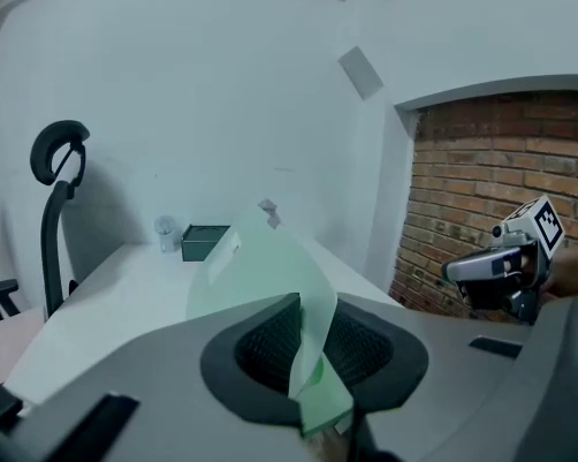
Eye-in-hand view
Pixel (x=192, y=97) closer than pixel (x=314, y=233)?
Yes.
Range to pixel (x=373, y=129)? Report lengths in millimeters.
629 millimeters.
Does pixel (x=390, y=240) or pixel (x=396, y=119) sit farther from the camera?
Pixel (x=390, y=240).
How far is pixel (x=354, y=275) from where the picture was taken? Report lengths in millimeters.
514 millimeters.
How far does pixel (x=205, y=141) lie from the point of view of this shot? Report lengths in millimeters.
539 millimeters.
Give me the direct distance from pixel (x=205, y=141) to pixel (x=192, y=97). Report lengths in millimeters.
171 millimeters.
